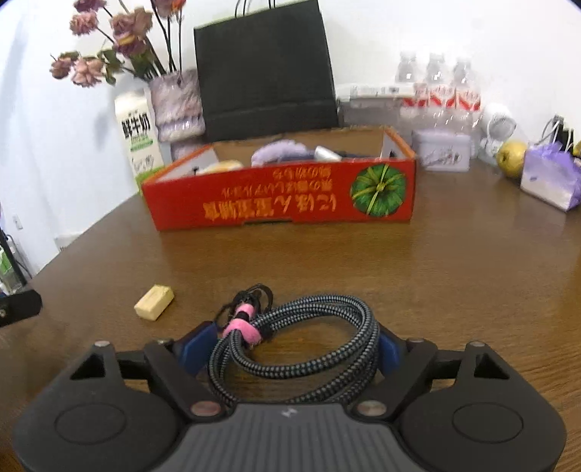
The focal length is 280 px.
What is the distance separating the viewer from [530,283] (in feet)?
0.574

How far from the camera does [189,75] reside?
1.561 feet

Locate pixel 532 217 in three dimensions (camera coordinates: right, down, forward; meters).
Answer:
(0.314, -0.032, 0.267)

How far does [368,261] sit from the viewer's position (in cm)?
23.9

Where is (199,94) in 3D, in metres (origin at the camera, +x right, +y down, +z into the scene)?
(-0.184, -0.291, 0.505)

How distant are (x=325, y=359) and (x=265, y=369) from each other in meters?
0.024

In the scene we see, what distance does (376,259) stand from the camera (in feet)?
0.788

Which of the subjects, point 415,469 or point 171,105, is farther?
point 171,105

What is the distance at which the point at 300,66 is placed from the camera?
43.0 centimetres

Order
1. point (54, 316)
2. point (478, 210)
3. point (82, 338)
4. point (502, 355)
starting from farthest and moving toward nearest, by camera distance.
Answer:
point (478, 210), point (54, 316), point (82, 338), point (502, 355)

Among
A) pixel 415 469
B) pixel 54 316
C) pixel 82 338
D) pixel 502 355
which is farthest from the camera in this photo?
pixel 54 316

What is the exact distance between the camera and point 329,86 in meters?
0.435

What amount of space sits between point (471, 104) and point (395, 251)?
1.424 feet

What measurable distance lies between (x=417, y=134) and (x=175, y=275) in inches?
17.43

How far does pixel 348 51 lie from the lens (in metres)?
0.492

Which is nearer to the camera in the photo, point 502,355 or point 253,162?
point 502,355

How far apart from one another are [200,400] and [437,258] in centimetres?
23.1

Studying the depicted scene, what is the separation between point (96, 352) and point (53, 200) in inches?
48.06

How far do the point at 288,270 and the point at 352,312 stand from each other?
111 mm

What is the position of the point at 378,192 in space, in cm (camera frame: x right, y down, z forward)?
(9.0, -4.5, 27.9)

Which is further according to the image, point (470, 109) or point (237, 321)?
point (470, 109)

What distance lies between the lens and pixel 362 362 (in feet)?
0.335

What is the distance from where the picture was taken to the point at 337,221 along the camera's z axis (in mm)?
308
